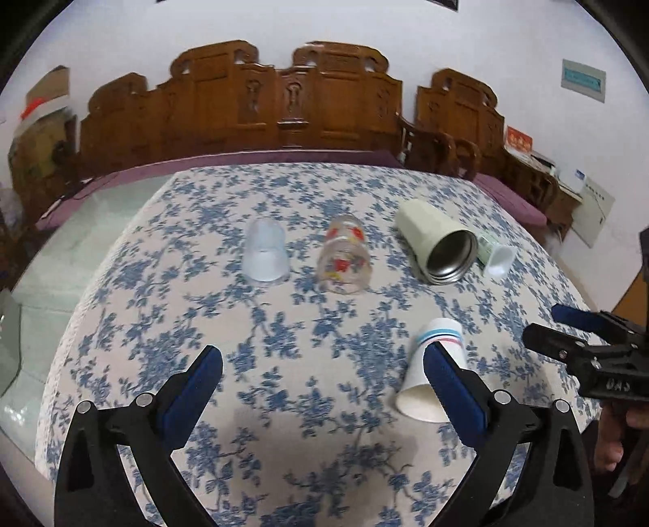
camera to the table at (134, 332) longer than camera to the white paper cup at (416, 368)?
yes

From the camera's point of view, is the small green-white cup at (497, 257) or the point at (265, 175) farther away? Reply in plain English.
My answer is the point at (265, 175).

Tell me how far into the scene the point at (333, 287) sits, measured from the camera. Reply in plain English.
Depth: 31.4 cm.

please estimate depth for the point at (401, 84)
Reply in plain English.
104.3 cm from the camera.

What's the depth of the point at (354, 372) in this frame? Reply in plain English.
Somewhere near 23.1 cm.

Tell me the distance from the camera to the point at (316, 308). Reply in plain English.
Around 28.8 cm.

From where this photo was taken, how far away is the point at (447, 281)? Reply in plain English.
The point at (447, 281) sits about 33.0 cm away.

